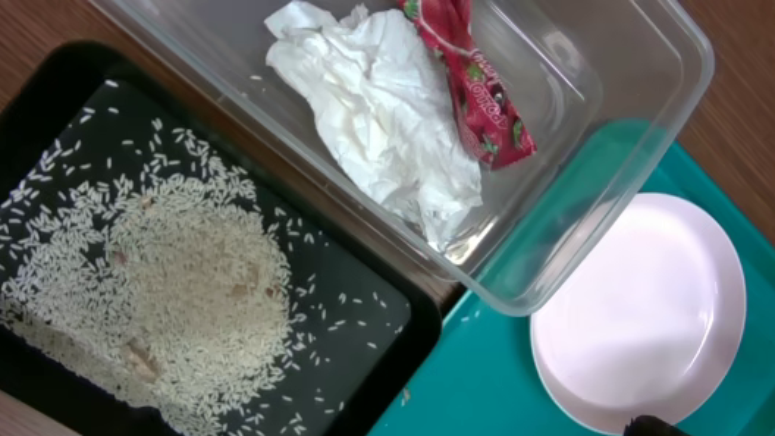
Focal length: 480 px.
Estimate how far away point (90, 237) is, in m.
0.29
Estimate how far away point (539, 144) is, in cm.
34.4
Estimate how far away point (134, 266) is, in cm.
30.1
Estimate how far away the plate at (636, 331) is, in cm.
37.6
